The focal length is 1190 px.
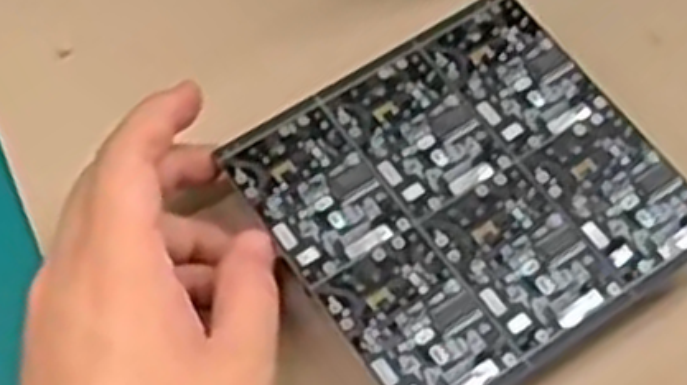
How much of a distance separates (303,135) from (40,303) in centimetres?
12.5

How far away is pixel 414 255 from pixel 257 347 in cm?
7.2

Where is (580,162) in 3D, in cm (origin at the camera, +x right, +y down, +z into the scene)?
(9.0, -1.2, 45.2)

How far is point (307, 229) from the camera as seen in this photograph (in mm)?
440

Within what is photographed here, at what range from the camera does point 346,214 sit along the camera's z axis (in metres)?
0.441

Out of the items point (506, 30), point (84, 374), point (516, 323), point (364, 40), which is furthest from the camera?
point (364, 40)

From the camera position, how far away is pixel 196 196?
480 millimetres

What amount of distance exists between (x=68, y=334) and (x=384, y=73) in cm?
17.0

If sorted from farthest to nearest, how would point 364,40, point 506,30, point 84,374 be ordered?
1. point 364,40
2. point 506,30
3. point 84,374

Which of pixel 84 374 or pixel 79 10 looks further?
pixel 79 10

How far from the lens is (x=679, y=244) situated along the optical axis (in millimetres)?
431

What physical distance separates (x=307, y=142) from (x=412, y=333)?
0.088 metres

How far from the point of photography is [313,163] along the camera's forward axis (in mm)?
453

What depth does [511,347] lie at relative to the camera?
16.36 inches

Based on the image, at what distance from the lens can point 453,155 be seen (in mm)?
453

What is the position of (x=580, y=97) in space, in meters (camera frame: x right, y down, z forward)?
(0.092, -0.037, 0.463)

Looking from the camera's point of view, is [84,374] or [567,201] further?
[567,201]

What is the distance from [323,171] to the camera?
0.451 metres

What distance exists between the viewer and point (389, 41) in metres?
0.543

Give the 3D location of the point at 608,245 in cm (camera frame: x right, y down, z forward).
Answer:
(9.7, 1.9, 43.4)

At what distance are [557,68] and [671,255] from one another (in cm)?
8.9

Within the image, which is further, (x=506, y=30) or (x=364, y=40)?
(x=364, y=40)

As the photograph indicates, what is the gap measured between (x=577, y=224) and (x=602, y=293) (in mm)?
29
